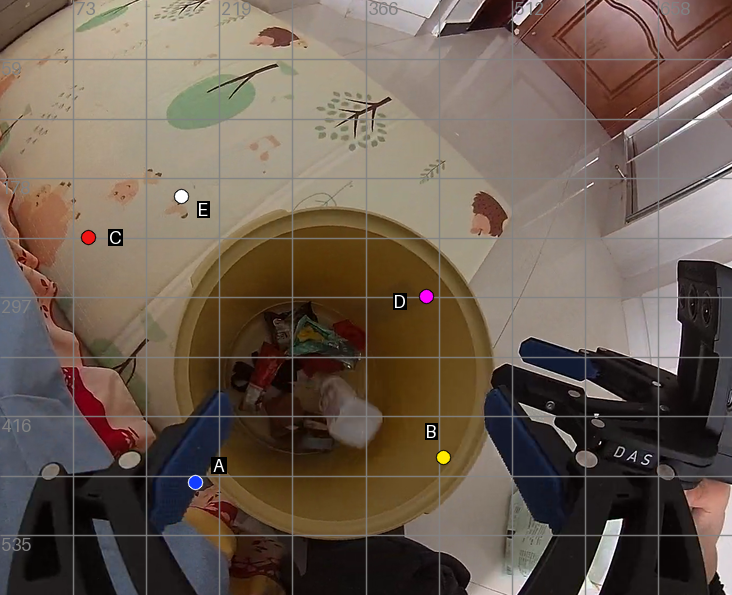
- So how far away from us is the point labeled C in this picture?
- Maybe 40.9cm.
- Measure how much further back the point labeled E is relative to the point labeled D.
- Roughly 13.9cm farther from the camera.
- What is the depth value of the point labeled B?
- 28.9cm.
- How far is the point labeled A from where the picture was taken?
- Roughly 7.5cm.
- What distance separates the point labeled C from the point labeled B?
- 62.7cm or so.
